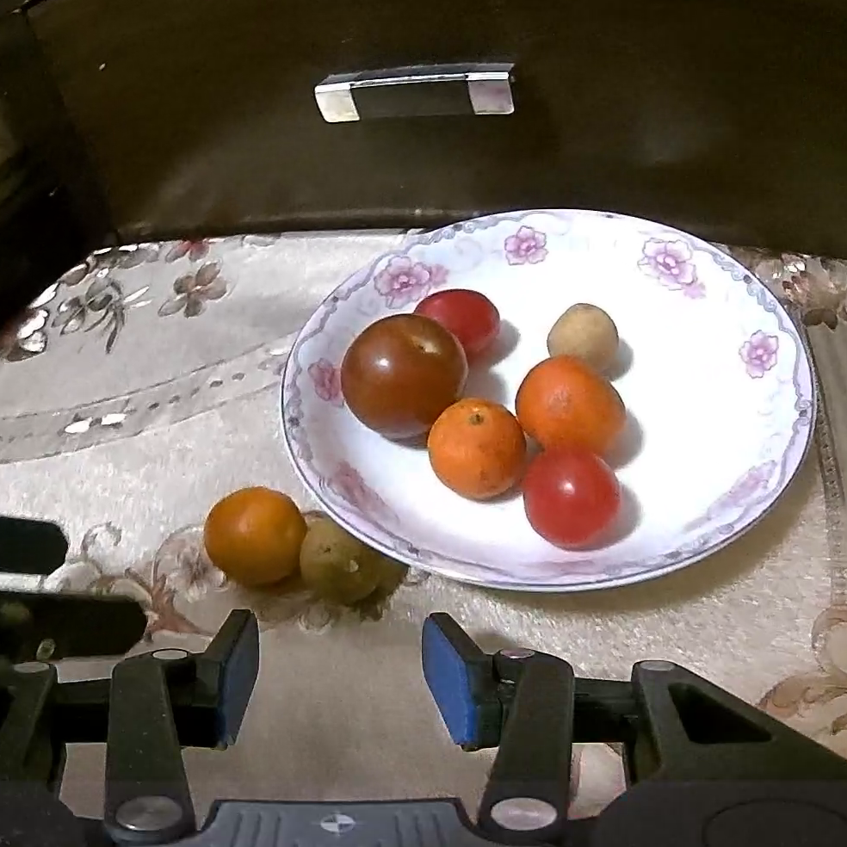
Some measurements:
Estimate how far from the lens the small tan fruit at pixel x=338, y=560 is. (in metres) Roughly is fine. 0.18m
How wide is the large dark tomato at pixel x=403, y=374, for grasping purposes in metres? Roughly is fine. 0.04m
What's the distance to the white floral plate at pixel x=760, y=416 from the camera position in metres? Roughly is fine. 0.17m
